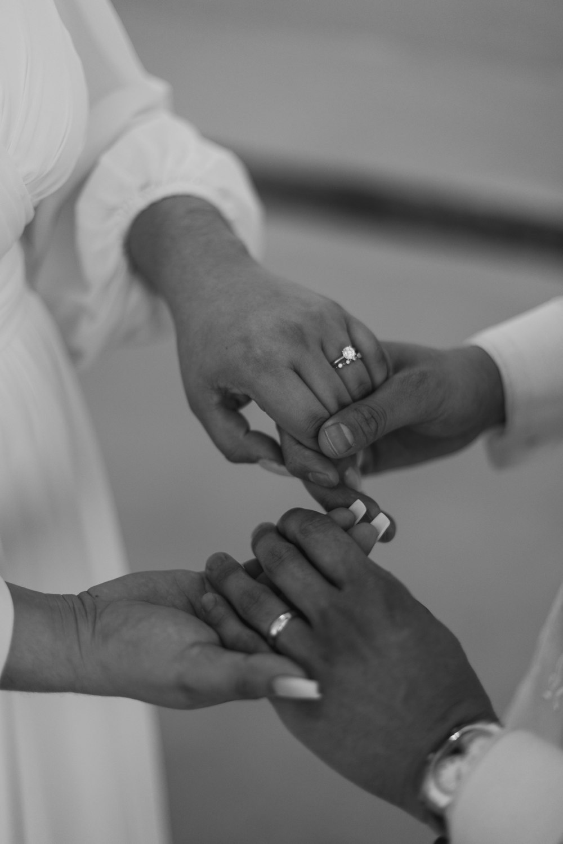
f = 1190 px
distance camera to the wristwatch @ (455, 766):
573 mm
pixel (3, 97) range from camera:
643 mm
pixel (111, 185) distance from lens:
785 mm
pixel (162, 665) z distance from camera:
577 mm
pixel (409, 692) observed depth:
585 mm
